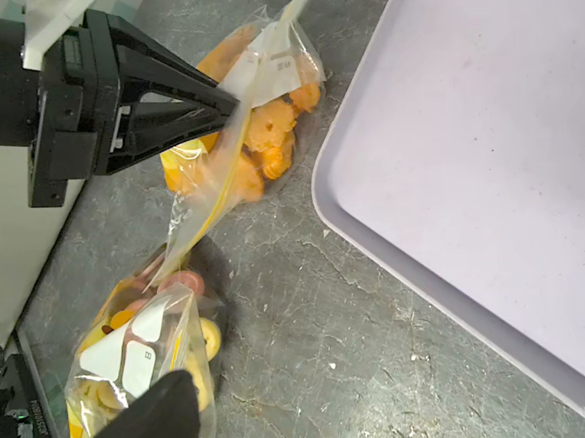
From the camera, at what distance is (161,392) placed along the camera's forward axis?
0.330 ft

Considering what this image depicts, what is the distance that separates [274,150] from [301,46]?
7.3 centimetres

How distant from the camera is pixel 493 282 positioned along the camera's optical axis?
0.229 meters

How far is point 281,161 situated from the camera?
35.5cm

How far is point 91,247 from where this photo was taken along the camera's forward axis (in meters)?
0.559

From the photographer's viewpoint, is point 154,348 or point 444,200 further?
point 154,348

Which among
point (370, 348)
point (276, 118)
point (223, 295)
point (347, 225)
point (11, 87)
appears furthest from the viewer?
point (223, 295)

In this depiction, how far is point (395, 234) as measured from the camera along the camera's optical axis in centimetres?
27.9

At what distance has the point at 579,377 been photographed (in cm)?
19.3

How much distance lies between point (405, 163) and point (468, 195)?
4.9 centimetres

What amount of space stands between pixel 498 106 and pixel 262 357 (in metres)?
0.220

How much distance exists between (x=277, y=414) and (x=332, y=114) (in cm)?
18.8

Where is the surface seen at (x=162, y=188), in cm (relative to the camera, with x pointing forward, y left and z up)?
(48.6, 11.5, 3.0)

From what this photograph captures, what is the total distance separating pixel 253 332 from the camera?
0.358 meters

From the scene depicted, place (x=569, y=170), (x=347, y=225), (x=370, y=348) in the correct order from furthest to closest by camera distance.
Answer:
(x=347, y=225)
(x=370, y=348)
(x=569, y=170)

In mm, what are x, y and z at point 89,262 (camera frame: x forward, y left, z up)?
(555, 196, -35)

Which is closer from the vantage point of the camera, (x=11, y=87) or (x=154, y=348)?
(x=11, y=87)

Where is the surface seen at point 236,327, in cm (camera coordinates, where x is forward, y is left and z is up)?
(37.1, 3.5, -7.0)

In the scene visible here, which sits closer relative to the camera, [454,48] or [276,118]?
[454,48]

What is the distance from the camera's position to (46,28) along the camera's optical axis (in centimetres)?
22.6

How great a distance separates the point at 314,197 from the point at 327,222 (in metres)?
0.028

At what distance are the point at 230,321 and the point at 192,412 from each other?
10.57 inches

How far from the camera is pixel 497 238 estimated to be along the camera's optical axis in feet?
0.753
